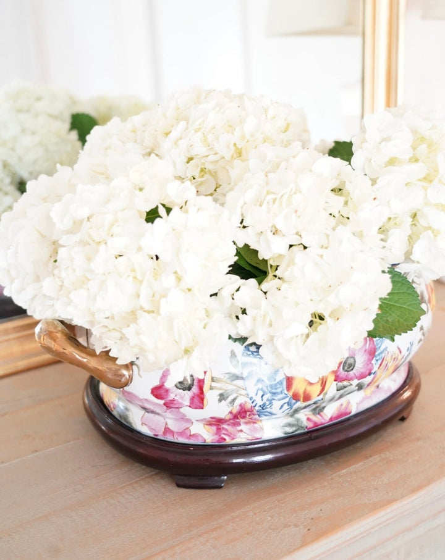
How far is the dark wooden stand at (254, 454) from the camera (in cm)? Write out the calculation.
Opposite edges: (85, 410), (417, 397)
Real size ≈ 33.4 cm
Apparent size = sqrt((417 - 85)^2 + (410 - 397)^2) = 332 px
Focal length ≈ 600 px
Depth = focal length * real size / apparent size = 600 * 33.4 / 332 = 60.4 cm
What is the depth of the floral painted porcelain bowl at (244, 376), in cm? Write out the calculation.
Opposite edges: (105, 406), (433, 308)
Real size ≈ 33.4 cm
Apparent size = sqrt((433 - 105)^2 + (406 - 308)^2) = 342 px
Depth = focal length * real size / apparent size = 600 * 33.4 / 342 = 58.6 cm
